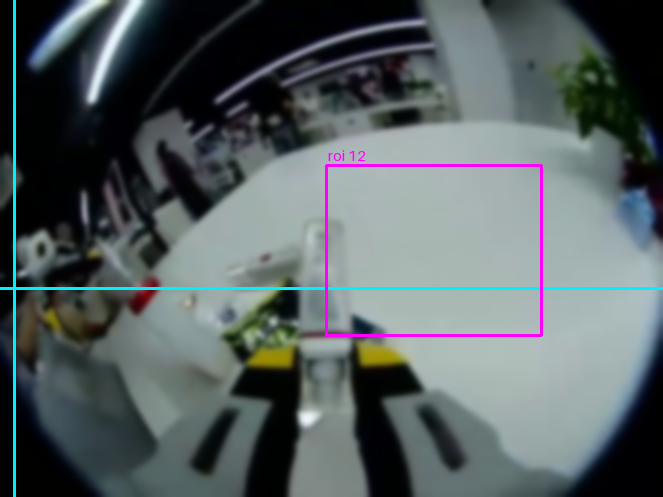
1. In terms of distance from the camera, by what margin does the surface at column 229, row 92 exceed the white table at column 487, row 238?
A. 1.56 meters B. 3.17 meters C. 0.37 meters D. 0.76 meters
B
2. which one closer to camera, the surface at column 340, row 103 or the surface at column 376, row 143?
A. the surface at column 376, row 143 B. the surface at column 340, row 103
A
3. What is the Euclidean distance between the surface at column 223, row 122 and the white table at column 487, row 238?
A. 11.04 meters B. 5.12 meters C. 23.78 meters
B
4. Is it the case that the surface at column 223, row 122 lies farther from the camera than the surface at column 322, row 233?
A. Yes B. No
A
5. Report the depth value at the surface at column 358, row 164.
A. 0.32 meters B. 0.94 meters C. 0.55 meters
C
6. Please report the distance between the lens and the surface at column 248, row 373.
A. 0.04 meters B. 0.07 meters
B
